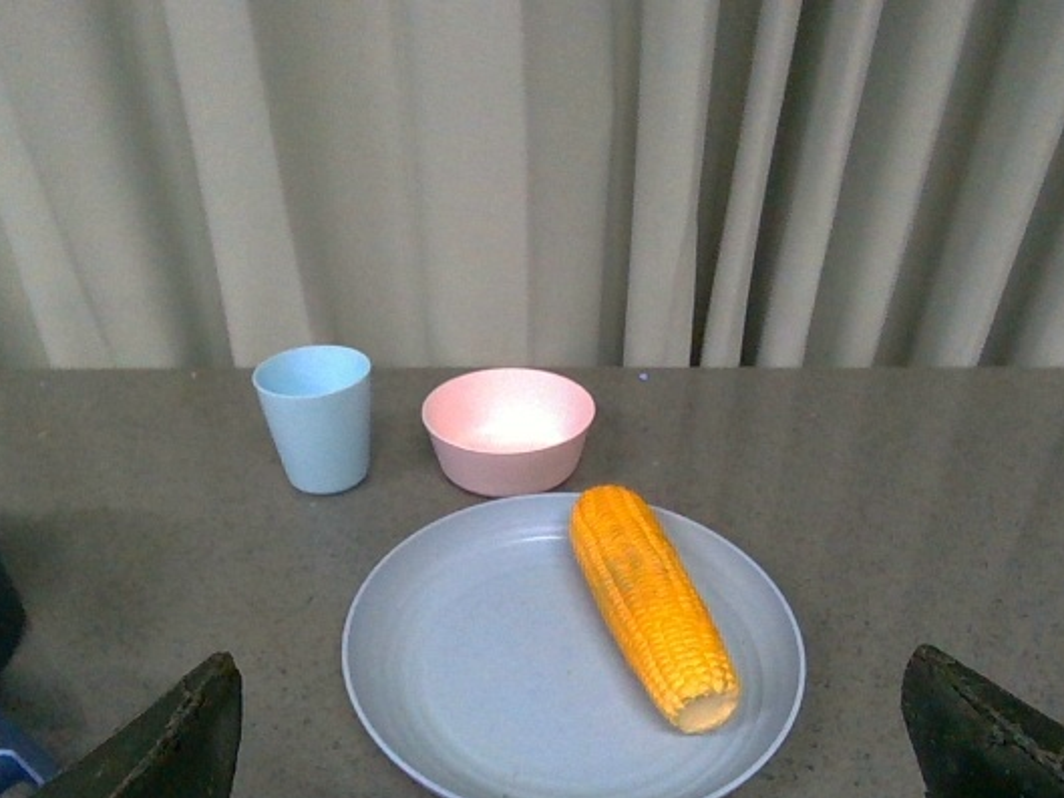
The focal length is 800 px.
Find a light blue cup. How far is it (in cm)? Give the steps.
Pixel: (330, 433)
Edges: (312, 346), (312, 493)
Span in the image = 493 - 346 = 147 px
Actual span ~ 10.3 cm
Depth = focal length * actual span / span in the image = 800 * 10.3 / 147 = 56.1 cm
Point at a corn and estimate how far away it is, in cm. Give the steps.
Pixel: (652, 608)
Edges: (612, 630), (693, 586)
Span in the image = sqrt((693 - 612)**2 + (630 - 586)**2) = 92 px
Actual span ~ 4.5 cm
Depth = focal length * actual span / span in the image = 800 * 4.5 / 92 = 39.1 cm
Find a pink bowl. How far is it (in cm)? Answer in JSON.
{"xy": [509, 427], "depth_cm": 60.8}
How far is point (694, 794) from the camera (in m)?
0.34
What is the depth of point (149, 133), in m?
0.64
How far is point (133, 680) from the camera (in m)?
0.41
